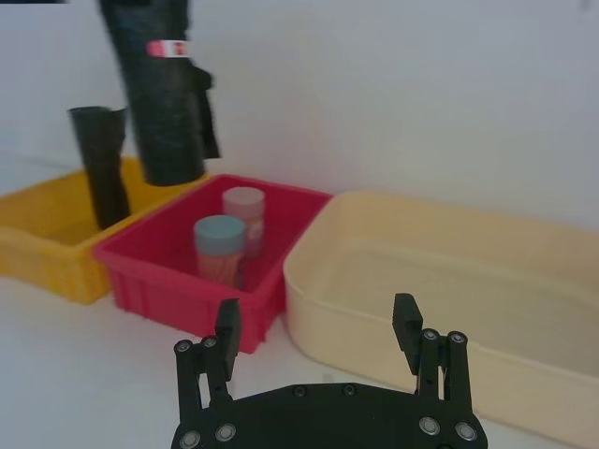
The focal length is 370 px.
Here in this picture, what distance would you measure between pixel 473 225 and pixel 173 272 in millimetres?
328

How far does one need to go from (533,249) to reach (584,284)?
2.34 inches

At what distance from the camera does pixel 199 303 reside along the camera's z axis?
0.313 meters

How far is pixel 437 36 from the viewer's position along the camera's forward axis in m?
0.369

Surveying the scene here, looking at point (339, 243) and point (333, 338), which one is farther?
point (339, 243)

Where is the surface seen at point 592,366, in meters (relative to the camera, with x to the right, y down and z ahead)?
(0.253, 0.121, 0.313)

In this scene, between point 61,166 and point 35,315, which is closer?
point 35,315

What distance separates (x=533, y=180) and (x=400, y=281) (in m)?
0.183

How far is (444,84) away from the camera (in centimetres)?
38.6

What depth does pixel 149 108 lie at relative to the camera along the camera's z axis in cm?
23.6

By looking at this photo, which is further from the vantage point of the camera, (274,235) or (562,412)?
(274,235)

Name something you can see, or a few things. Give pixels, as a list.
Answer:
- garbage bag (159, 94)

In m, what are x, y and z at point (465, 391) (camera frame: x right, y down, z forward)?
(0.056, 0.055, 0.122)

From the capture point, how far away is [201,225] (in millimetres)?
358

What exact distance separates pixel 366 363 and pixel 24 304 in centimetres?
34.2

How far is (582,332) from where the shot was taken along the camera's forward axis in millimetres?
344

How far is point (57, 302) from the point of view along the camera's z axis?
1.214 feet

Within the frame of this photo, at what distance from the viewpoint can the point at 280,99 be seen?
1.546ft
